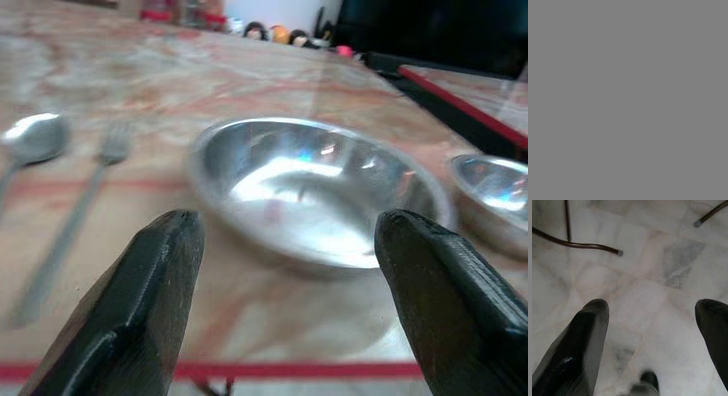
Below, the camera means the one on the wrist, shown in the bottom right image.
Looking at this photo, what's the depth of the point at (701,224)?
79.3 cm
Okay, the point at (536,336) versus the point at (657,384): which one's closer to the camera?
the point at (657,384)
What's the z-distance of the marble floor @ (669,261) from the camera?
74.2 cm
